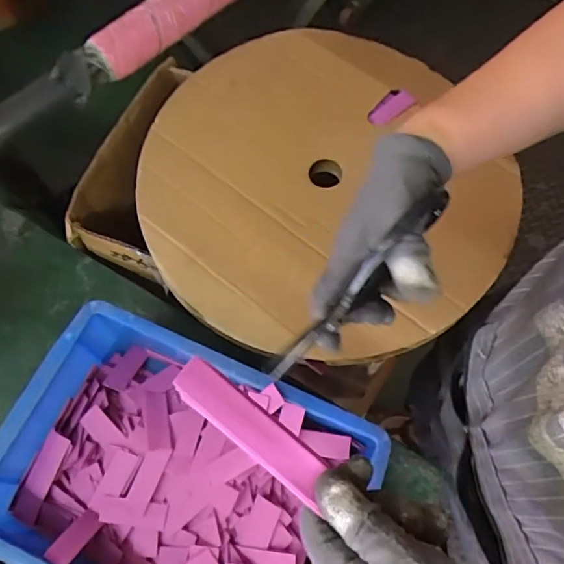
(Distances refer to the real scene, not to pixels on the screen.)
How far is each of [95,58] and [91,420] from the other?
0.334m

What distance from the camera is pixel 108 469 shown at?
0.446 m

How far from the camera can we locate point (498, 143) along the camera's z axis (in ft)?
1.198

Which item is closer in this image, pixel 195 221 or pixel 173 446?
pixel 173 446

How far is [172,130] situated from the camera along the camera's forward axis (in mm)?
550

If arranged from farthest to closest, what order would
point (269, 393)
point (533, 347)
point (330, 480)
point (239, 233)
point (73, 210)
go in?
point (73, 210) > point (239, 233) > point (269, 393) > point (533, 347) > point (330, 480)

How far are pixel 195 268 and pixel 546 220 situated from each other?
1.257 metres

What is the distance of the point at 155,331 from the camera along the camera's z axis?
45.3cm

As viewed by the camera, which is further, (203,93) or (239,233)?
(203,93)

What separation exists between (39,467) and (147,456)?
0.099 metres

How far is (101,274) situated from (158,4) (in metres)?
0.278

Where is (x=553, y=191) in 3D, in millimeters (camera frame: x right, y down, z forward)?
(761, -254, 1437)

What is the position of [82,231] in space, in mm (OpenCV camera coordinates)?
(-216, -54, 555)

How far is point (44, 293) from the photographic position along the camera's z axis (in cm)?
55.2

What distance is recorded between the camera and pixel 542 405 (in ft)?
1.042

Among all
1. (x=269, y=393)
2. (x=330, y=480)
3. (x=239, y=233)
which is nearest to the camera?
(x=330, y=480)

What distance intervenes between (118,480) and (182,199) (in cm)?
27.1

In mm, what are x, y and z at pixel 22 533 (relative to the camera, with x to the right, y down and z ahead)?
(-212, 206, 420)

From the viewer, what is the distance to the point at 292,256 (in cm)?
50.0

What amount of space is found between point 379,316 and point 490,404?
0.418 ft

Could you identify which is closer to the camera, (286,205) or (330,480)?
(330,480)

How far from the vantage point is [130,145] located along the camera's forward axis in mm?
611

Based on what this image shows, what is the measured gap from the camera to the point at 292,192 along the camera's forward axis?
53.6 centimetres
